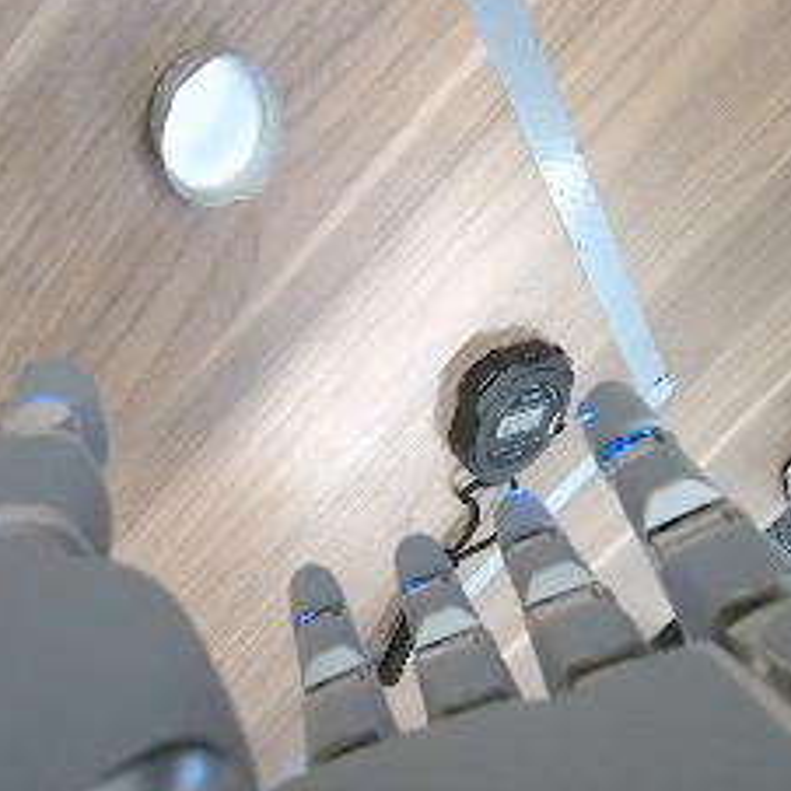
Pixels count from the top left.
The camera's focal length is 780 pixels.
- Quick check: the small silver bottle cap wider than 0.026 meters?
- yes
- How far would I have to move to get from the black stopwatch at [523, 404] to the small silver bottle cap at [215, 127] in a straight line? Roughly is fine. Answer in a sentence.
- The black stopwatch and the small silver bottle cap sit about 0.19 meters from each other.
